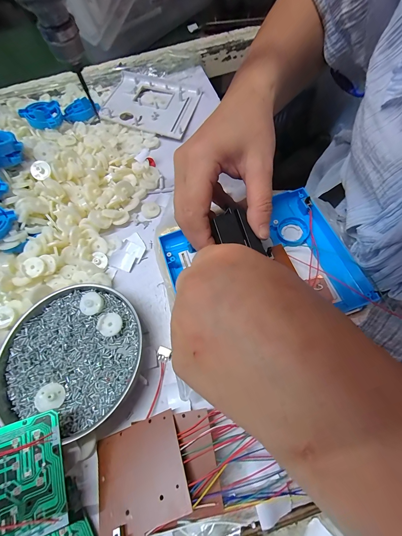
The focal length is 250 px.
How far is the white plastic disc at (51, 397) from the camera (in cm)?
21.8
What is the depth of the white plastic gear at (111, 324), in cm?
24.3
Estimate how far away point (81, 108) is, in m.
0.374
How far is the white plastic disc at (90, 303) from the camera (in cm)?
25.0
